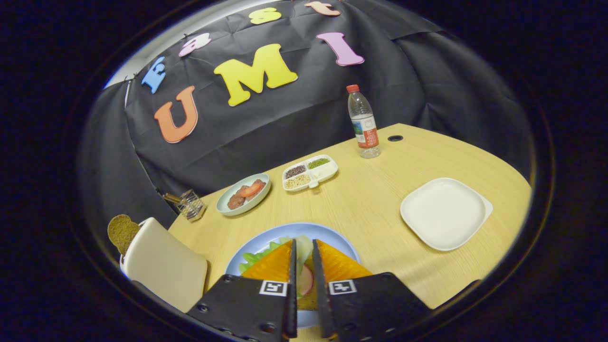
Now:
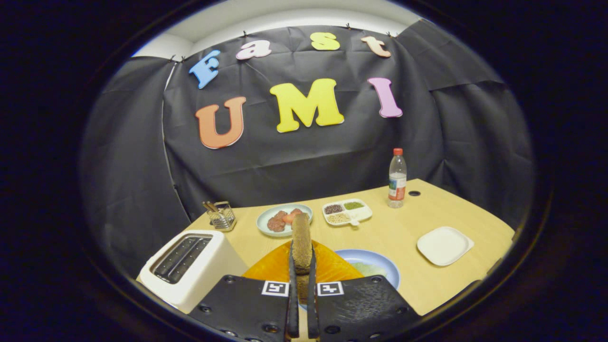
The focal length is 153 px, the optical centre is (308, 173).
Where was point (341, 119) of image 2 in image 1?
[294, 77]
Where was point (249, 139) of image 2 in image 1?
[205, 122]
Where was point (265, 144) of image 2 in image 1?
[221, 122]
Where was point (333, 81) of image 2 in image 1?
[277, 45]
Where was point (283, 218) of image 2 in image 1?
[242, 193]
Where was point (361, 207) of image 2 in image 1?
[326, 163]
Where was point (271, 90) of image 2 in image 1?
[215, 70]
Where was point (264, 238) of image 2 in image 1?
[224, 220]
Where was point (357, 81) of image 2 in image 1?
[306, 40]
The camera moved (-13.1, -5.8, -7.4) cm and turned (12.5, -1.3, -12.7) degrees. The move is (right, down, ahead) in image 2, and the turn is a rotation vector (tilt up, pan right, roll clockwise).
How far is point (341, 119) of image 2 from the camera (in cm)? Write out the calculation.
Same point in image 1: (294, 77)
Lens distortion: too large to triangulate
Depth ≈ 75.9 cm
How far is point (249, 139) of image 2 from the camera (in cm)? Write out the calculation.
Same point in image 1: (205, 122)
Lens distortion: too large to triangulate
Depth ≈ 73.7 cm
